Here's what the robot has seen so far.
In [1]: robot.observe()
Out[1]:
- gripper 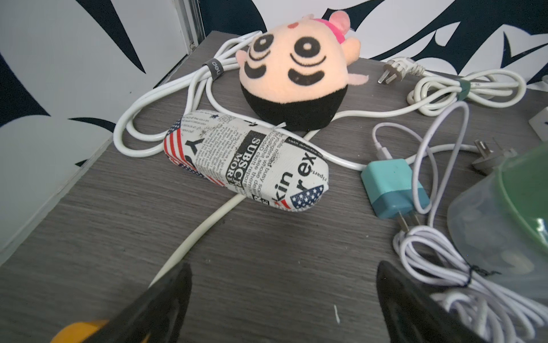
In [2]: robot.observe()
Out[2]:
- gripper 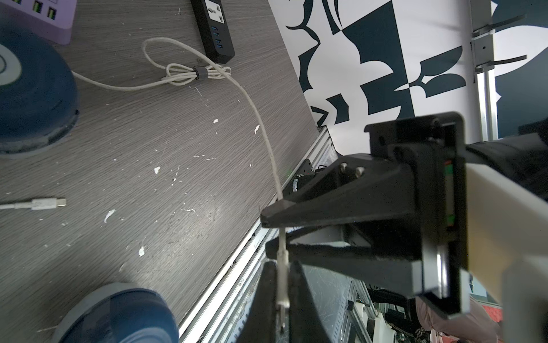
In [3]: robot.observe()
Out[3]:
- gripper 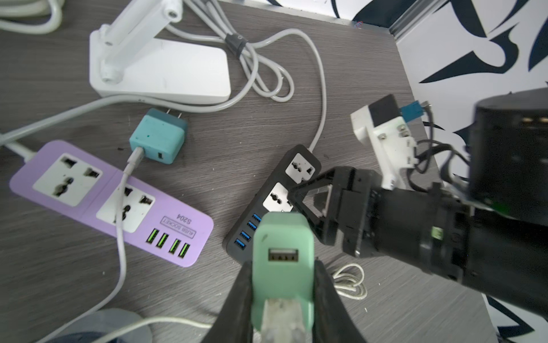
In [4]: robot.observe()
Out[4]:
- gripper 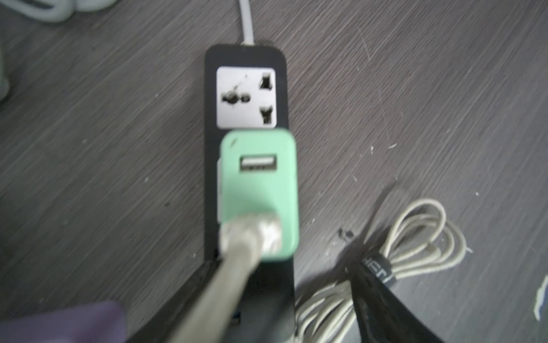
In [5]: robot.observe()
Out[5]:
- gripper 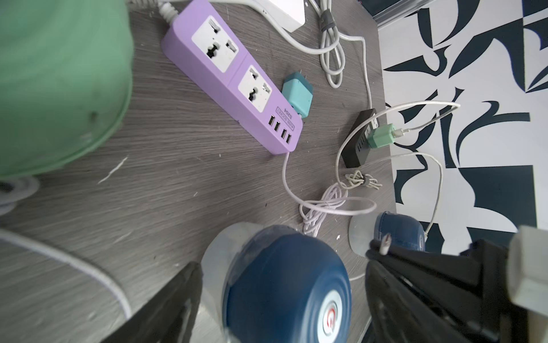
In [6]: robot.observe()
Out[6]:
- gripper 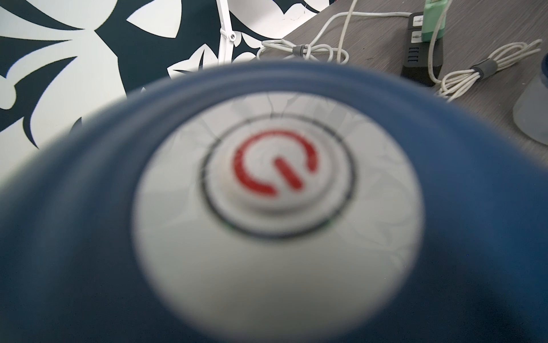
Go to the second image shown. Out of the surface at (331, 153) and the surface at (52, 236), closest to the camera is the surface at (52, 236).
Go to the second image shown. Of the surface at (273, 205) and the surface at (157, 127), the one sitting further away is the surface at (157, 127).
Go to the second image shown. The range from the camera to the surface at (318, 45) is 0.631 meters.
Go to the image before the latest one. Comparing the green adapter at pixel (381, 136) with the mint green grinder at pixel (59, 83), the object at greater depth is the green adapter.
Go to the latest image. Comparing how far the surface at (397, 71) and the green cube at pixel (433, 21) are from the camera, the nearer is the green cube at pixel (433, 21).
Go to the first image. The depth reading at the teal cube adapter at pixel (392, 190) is 0.166 meters.
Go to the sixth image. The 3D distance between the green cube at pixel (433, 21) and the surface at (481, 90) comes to 0.114 meters.
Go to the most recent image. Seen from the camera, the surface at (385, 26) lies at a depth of 0.412 meters.
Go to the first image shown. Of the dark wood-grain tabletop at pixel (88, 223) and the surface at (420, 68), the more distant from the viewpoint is the surface at (420, 68).
